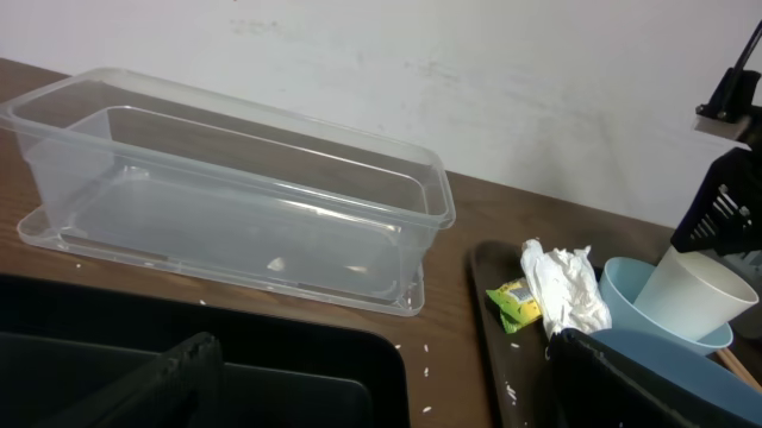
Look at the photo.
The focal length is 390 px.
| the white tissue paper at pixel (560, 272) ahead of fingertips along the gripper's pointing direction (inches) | 9.3 |
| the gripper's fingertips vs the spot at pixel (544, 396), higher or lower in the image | higher |
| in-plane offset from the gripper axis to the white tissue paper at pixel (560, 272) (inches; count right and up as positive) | [6.6, -5.5] |
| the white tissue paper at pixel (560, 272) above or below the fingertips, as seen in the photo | above |
